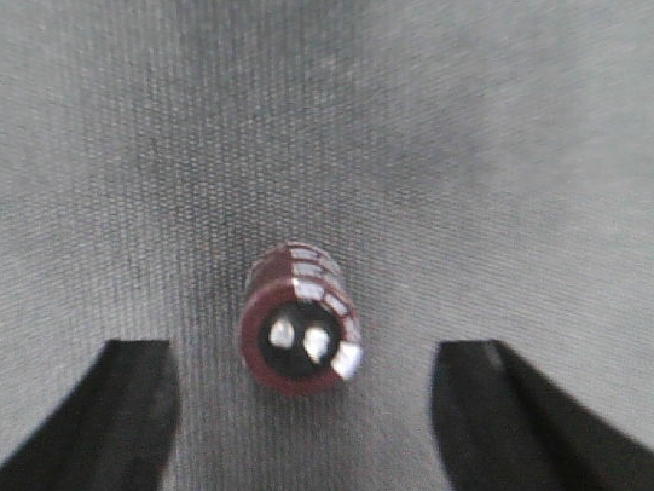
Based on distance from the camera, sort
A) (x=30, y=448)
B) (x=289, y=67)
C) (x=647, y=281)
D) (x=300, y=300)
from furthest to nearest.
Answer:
(x=647, y=281)
(x=289, y=67)
(x=300, y=300)
(x=30, y=448)

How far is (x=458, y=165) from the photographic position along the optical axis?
0.552 ft

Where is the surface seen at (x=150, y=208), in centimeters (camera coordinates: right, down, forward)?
(-4.9, -1.0, 16.4)

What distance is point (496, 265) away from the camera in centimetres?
17.6

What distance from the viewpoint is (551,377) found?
18.4 centimetres

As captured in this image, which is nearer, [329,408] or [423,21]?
[423,21]

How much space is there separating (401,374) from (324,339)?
0.208 ft

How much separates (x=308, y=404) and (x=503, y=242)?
0.243 ft

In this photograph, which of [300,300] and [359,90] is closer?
[300,300]

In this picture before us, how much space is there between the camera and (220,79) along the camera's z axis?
0.516 feet

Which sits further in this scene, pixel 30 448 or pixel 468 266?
pixel 468 266

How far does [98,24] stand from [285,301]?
0.296ft

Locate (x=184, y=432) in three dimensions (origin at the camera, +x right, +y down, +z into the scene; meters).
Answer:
(-0.042, 0.055, 0.179)

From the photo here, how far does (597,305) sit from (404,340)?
57mm

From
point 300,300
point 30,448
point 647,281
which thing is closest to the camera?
point 30,448

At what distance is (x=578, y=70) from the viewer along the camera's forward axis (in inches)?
6.49

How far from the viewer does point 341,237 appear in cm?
17.0

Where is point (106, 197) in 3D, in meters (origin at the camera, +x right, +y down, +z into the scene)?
(-0.060, -0.013, 0.162)

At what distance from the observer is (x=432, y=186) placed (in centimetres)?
16.9

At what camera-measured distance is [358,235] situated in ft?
0.56

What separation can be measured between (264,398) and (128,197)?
7.1cm

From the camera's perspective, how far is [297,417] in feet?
0.60

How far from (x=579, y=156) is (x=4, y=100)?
0.514 feet
